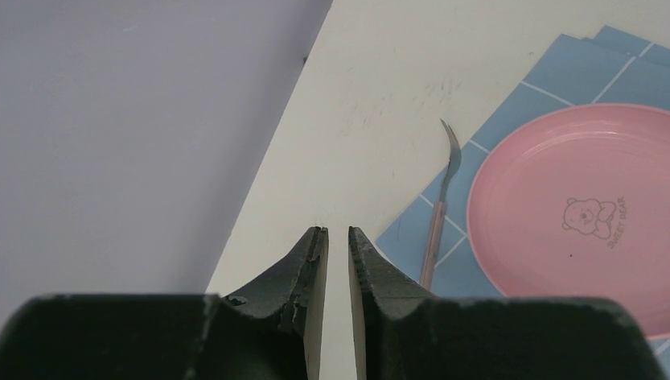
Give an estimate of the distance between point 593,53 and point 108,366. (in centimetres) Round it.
Roughly 46 cm
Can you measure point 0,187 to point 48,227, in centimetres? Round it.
Roughly 7 cm
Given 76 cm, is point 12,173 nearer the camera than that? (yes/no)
Yes
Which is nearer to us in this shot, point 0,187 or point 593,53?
Point 593,53
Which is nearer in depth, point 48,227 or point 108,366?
Point 108,366
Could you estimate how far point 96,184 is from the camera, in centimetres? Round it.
Roughly 48 cm
